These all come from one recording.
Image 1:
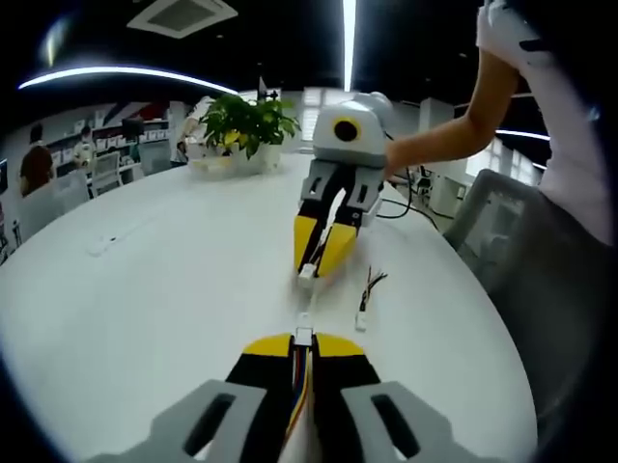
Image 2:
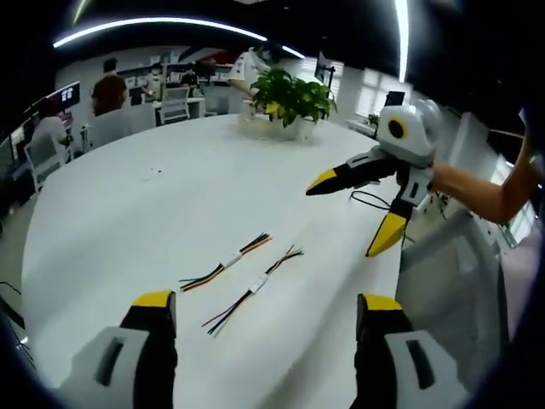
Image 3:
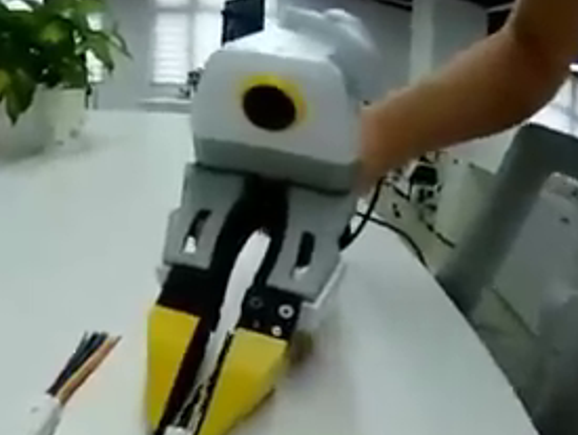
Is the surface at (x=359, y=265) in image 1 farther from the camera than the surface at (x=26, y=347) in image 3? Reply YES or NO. YES.
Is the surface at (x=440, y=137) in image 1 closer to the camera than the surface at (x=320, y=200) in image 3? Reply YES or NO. NO.
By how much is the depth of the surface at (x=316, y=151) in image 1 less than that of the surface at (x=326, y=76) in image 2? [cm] 164.6 centimeters.
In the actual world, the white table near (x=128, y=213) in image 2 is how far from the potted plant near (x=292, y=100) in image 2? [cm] Roughly 68.9 centimeters.
